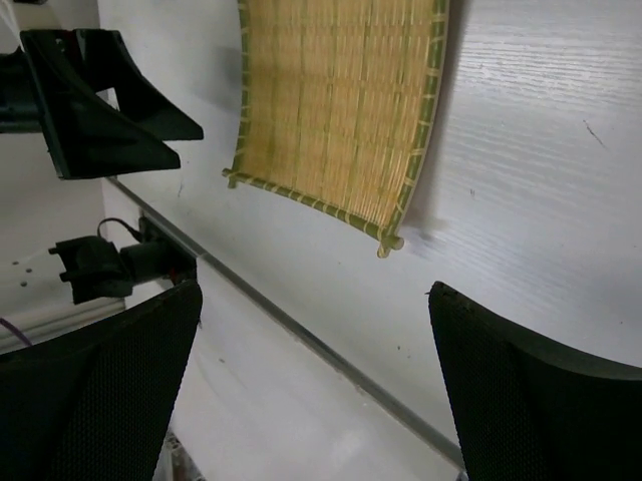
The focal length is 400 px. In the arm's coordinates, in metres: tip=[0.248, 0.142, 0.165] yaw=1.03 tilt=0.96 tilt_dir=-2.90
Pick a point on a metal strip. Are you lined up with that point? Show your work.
Metal strip: at (397, 410)
Going straight down, the gripper lands at: (489, 227)
Gap right in the picture ~ -0.064 m
Gap up in the picture ~ -0.175 m
Picture right, in the arm's axes = (cos(yaw), sin(yaw)) = (cos(1.03), sin(1.03)) = (0.515, 0.857)
Picture up, in the arm's axes = (-sin(yaw), cos(yaw)) = (-0.857, 0.515)
Move = gap right * picture right + gap up * picture up = -0.064 * (0.515, 0.857) + (-0.175) * (-0.857, 0.515) = (0.117, -0.145) m
Goal = tip + move = (0.248, 0.142) + (0.117, -0.145) = (0.365, -0.003) m
Length of the move = sqrt(0.117**2 + (-0.145)**2) = 0.186 m
Lined up (within 0.02 m)? 0.186 >= 0.02, so no
